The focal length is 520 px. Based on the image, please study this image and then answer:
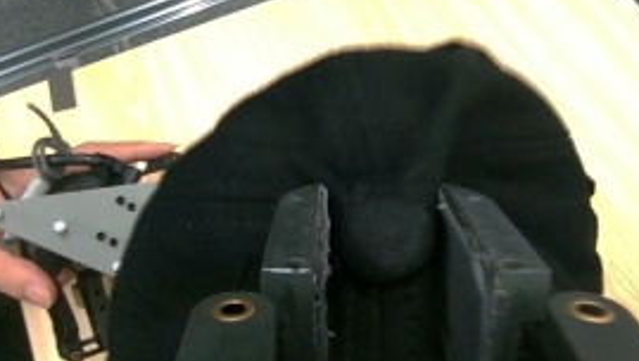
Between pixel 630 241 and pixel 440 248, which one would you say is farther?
pixel 630 241

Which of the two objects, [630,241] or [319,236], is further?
[630,241]

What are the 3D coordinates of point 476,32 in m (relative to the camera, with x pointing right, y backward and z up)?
(0.147, -0.482, 0.139)

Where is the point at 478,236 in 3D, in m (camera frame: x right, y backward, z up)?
(0.026, -0.084, -0.009)

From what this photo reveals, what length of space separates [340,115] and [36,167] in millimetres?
232

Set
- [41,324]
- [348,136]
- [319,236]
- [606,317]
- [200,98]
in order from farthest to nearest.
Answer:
[200,98] > [41,324] > [348,136] > [319,236] > [606,317]

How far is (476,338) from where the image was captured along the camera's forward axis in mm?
79

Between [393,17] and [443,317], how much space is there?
438 millimetres

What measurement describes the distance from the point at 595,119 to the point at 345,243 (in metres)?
0.412

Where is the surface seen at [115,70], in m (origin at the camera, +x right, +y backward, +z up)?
(-0.184, -0.472, 0.099)

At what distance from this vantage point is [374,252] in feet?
0.317

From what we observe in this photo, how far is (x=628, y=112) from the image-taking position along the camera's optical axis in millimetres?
439

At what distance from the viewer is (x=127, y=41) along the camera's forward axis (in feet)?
4.237

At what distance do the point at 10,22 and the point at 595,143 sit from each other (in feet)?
4.633

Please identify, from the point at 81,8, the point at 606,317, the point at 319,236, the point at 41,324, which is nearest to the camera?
the point at 606,317

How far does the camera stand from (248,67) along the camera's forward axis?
468 mm

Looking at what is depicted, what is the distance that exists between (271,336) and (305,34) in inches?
17.58

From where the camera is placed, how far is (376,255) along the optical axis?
0.316 ft

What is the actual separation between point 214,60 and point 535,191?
0.374 metres

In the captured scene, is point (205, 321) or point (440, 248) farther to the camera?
point (440, 248)

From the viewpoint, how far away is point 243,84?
460 mm

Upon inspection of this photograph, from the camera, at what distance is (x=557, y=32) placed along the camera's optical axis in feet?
1.574

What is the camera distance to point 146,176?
340 millimetres
